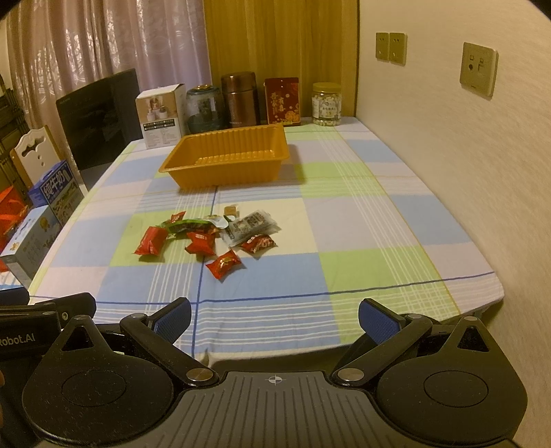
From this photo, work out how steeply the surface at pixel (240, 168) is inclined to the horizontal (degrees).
70°.

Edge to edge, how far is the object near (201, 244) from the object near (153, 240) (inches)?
1.5 in.

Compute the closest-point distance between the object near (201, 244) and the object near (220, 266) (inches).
0.7 in.

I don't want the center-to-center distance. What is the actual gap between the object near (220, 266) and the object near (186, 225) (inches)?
2.3 in.

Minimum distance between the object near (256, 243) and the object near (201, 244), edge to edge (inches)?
1.6 in.

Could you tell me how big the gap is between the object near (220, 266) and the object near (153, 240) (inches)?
3.6 in.

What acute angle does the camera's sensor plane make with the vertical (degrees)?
40°.

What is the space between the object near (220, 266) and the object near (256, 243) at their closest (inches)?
0.8 in.

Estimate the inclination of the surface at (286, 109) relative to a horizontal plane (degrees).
89°.

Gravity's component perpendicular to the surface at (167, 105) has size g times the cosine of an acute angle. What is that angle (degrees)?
90°.

